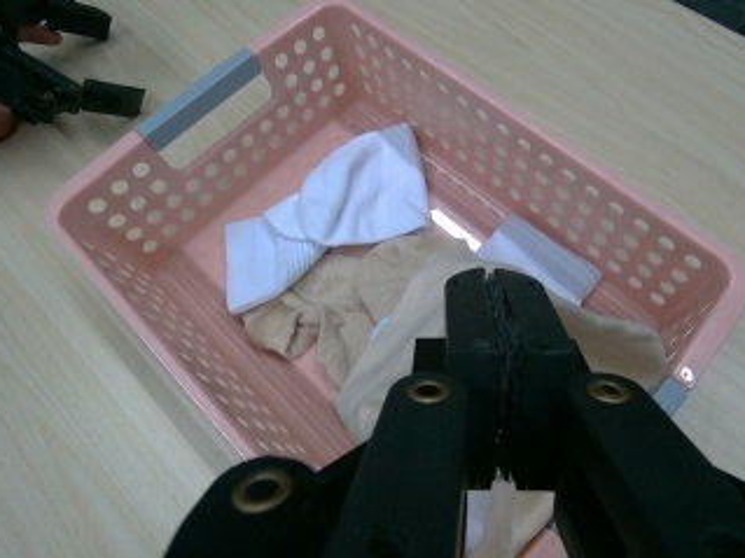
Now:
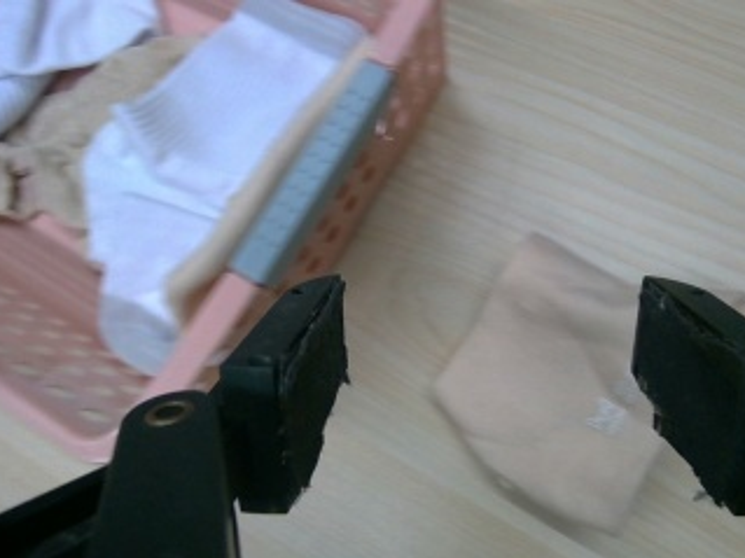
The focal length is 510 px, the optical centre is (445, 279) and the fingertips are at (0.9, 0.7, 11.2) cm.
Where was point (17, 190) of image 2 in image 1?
[295, 335]
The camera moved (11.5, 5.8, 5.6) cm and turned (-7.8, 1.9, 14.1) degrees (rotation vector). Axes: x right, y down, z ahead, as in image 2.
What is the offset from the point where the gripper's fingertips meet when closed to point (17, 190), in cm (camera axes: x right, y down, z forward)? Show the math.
Match in image 1: (295, 335)
Lens distortion: small
Without the rotation = (295, 335) rotated by (7.8, -1.9, -14.1) degrees = (288, 303)
Parallax in x = 288 − 17 = 271 px
Pixels from centre = 288 − 445 = -157 px
Depth = (focal length × move right − pixels from centre × move ahead) ÷ parallax = (510 × 11.5 − (-157) × 5.6) ÷ 271 = (5865 − (-879.2)) ÷ 271 = 6744.2 ÷ 271 = 24.9 cm
Right of the camera ≈ -21.1 cm
Down from the camera ≈ -4.4 cm
Offset = (right, down, depth) − fingertips = (-21.1, -4.4, 24.9) − (0.9, 0.7, 11.2) = (-22.0, -5.1, 13.7) cm
Between the fingers? no
